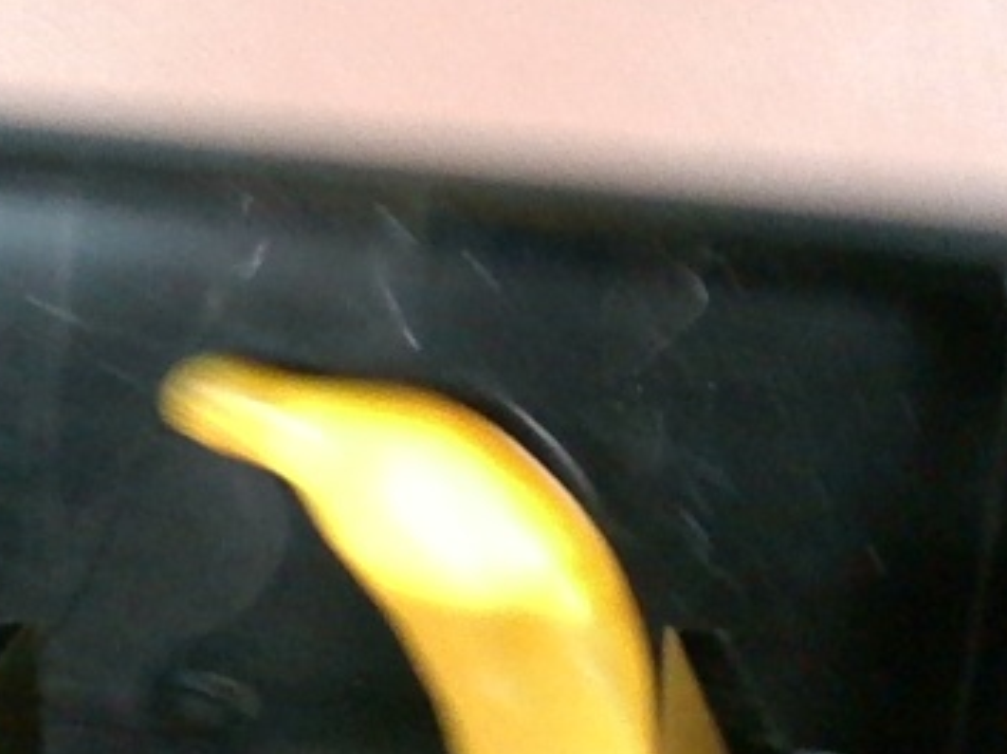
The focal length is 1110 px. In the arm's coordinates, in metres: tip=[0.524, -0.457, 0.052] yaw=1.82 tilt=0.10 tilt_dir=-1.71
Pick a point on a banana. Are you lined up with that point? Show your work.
Banana: pixel (490, 576)
Where the gripper would land: (381, 617)
Gap right in the image: about 0.020 m
Gap up in the image: about 0.009 m
Image right, in the arm's axes = (cos(yaw), sin(yaw)) = (cos(1.82), sin(1.82)) = (-0.247, 0.969)
Image up, in the arm's axes = (-sin(yaw), cos(yaw)) = (-0.969, -0.247)
Move = gap right * image right + gap up * image up = 0.020 * (-0.247, 0.969) + 0.009 * (-0.969, -0.247) = (-0.014, 0.017) m
Target = tip + move = (0.524, -0.457) + (-0.014, 0.017) = (0.510, -0.440) m
Distance to move = sqrt((-0.014)^2 + 0.017^2) = 0.022 m
Lined up (within 0.02 m)? 0.022 >= 0.02, so no
